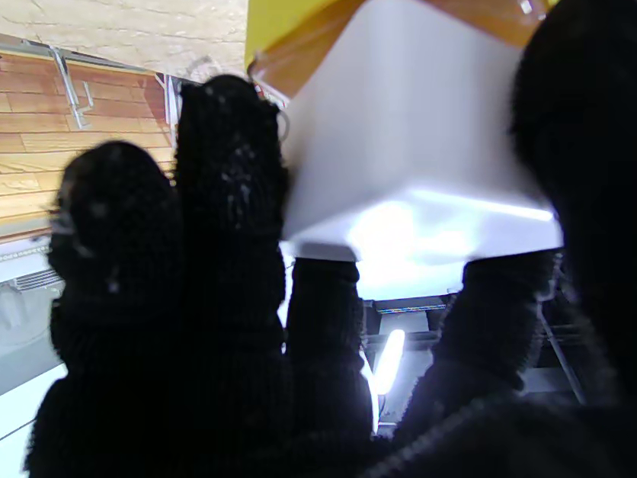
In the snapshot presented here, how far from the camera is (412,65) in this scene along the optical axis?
6.5 cm

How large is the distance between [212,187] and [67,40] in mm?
553

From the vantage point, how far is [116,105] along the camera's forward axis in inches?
26.84

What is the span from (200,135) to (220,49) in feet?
2.15

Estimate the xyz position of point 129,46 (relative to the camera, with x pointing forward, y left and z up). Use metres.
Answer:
(0.546, 0.258, 0.261)

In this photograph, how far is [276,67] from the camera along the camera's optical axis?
92 mm

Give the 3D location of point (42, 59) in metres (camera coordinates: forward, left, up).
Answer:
(0.574, 0.402, 0.261)

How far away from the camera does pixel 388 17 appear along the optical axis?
66 millimetres

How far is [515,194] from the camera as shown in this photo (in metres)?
0.07

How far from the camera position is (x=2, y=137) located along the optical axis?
0.51 m

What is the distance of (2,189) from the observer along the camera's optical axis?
489 mm

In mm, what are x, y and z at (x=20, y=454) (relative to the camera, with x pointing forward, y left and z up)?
(448, 339, -246)

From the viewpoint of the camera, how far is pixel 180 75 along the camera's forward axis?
28.61 inches

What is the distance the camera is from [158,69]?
66.3 cm

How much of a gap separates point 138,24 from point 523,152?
544mm

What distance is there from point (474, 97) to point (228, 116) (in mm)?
40

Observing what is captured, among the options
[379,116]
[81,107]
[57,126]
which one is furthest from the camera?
[81,107]

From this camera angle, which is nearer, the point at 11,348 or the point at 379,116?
the point at 379,116

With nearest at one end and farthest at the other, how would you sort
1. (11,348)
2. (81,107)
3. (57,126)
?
(11,348) → (57,126) → (81,107)

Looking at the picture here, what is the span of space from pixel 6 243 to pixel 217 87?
54.3 centimetres

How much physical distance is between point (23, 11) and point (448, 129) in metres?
0.50

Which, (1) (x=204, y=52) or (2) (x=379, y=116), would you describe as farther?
(1) (x=204, y=52)
